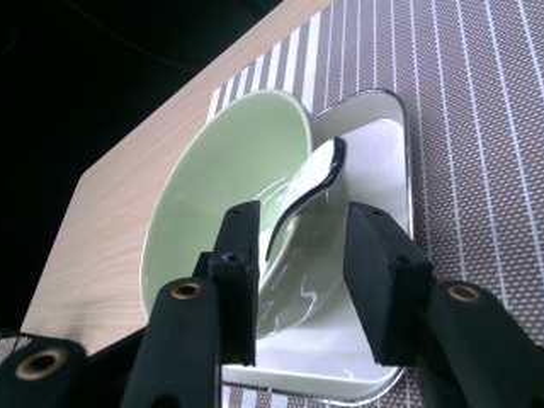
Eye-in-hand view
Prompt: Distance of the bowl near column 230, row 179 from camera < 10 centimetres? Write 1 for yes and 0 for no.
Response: 0

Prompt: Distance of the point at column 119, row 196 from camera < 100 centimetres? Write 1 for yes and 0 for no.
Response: 1

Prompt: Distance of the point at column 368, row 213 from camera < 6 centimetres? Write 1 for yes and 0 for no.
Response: 0

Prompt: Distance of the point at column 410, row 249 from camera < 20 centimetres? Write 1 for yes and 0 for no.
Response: 1

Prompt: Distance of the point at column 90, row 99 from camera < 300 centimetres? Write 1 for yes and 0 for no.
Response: 1

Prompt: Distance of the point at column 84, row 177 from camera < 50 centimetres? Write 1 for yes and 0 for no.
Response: 0

